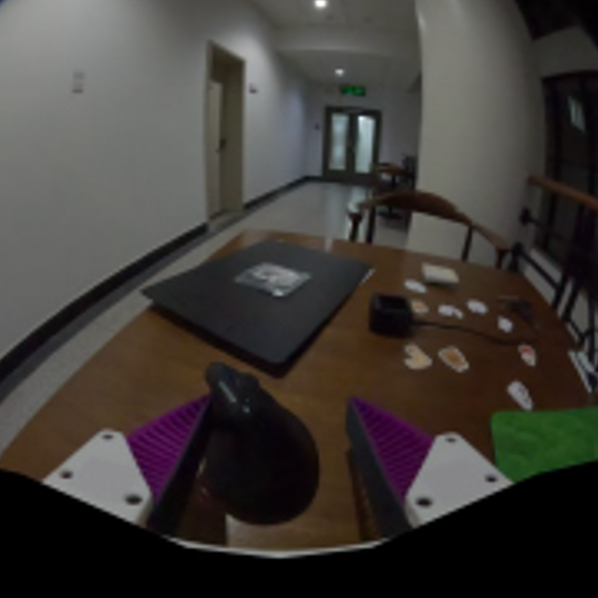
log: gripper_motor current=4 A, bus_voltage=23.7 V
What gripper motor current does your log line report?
4 A
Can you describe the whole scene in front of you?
A brown wooden table stands in a hallway with white walls, with a black flat panel, a small black box-like object, scattered sticker-like cutouts and a green cloth on it. A shiny black rounded object is near my purple-ridged gripper fingers. Behind the table are a wooden chair, a doorway on the left and double doors at the far end under a green sign.
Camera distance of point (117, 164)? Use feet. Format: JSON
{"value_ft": 4.9}
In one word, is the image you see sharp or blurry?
Blurry
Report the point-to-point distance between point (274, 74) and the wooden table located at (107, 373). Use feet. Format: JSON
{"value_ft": 15.6}
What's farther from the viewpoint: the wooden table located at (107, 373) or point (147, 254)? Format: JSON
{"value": "point (147, 254)"}
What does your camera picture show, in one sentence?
It shows a gripper with purple-ridged fingers by a shiny black object on a wooden table in a corridor.
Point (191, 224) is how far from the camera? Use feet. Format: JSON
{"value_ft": 8.4}
